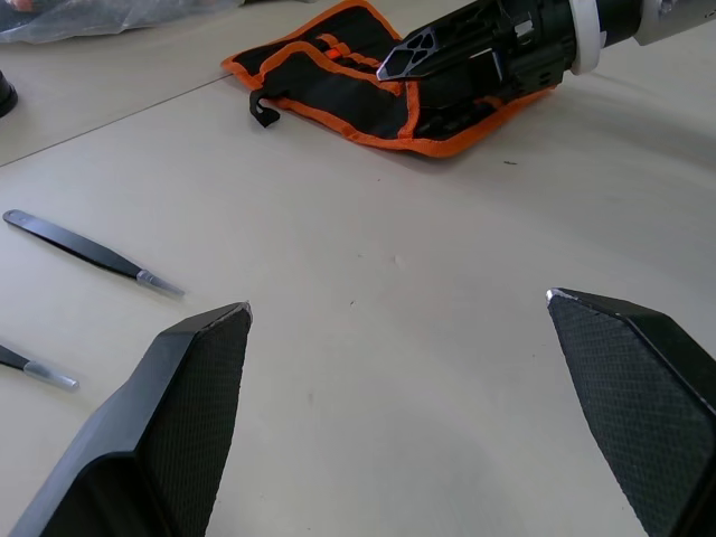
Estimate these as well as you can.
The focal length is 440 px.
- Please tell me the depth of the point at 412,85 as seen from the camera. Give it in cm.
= 27.3
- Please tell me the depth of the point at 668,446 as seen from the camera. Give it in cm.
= 6.3
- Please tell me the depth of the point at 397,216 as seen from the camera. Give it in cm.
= 22.9
